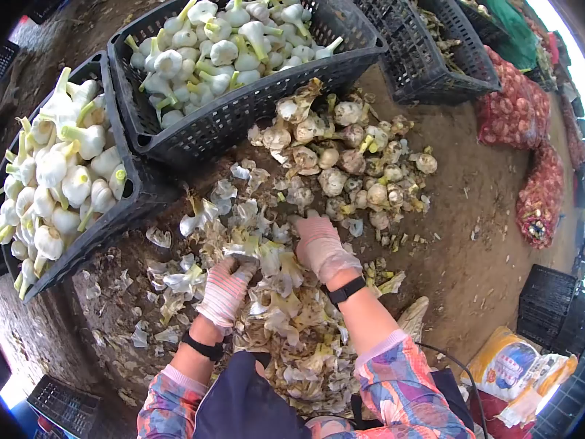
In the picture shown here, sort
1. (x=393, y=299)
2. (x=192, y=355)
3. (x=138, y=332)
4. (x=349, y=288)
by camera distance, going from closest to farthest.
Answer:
1. (x=192, y=355)
2. (x=349, y=288)
3. (x=138, y=332)
4. (x=393, y=299)

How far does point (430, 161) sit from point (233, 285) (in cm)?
54.4

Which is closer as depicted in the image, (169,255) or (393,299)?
(169,255)

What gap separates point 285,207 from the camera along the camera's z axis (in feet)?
1.68

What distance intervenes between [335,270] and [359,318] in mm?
93

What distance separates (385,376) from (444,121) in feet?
2.27

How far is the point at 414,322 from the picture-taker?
0.54 m

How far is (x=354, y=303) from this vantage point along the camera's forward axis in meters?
0.35

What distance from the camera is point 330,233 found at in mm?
439

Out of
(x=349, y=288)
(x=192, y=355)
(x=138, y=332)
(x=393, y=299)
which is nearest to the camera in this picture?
(x=192, y=355)

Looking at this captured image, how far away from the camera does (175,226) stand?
1.589ft

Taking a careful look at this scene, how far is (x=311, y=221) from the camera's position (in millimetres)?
442

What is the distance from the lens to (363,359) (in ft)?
1.00

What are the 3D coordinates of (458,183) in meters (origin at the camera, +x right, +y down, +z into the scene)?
(0.528, -0.117, 0.564)

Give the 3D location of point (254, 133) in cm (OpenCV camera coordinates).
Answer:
(-7.6, -17.2, 42.2)

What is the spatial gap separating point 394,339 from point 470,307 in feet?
2.19

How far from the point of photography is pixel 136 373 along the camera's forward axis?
431 mm

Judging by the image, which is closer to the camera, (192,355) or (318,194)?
(192,355)

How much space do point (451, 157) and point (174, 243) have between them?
2.649ft

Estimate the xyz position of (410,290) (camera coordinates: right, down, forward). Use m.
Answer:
(0.370, 0.222, 0.608)

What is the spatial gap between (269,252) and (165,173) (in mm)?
260

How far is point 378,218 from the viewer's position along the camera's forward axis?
0.51 m
